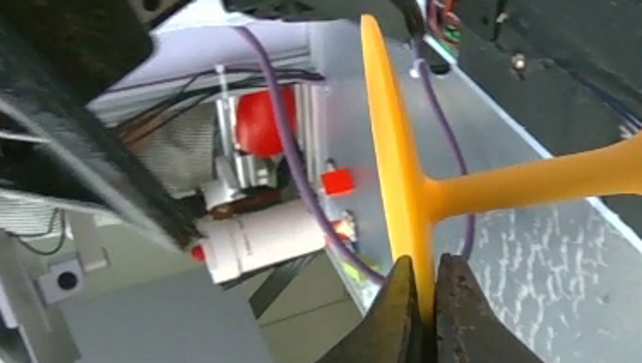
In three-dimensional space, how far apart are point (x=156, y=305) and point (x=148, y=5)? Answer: Straight line: 262.9 cm.
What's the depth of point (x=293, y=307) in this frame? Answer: Depth: 314.8 cm.
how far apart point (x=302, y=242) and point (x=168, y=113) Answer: Around 28.6 cm, point to point.
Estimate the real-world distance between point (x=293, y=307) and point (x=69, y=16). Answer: My estimate is 299.4 cm.
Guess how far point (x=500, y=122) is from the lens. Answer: 49.8 cm or so.
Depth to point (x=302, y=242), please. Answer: Estimated at 105.7 cm.
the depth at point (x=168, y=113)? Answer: Roughly 87.1 cm.
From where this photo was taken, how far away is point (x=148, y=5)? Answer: Roughly 22.5 cm.
